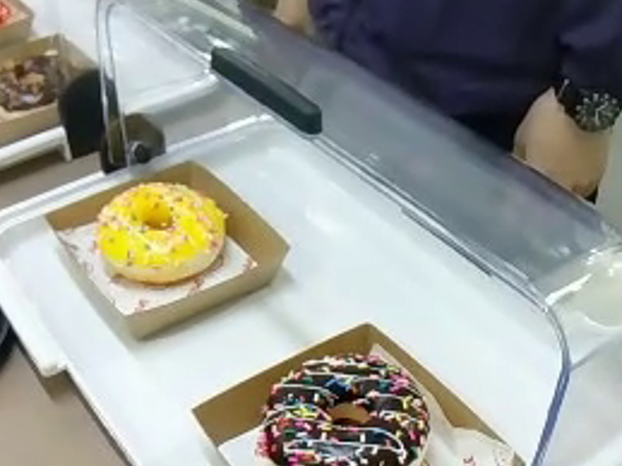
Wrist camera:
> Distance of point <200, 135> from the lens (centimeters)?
approximately 73.6 cm
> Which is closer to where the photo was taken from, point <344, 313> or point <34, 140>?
point <344, 313>
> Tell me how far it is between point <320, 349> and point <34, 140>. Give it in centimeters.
approximately 36.2 cm
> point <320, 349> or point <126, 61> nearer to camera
point <320, 349>
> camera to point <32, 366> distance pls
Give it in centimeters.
approximately 54.9 cm
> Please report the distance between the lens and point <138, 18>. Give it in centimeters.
approximately 56.5 cm
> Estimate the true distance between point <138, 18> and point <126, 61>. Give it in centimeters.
approximately 13.8 cm
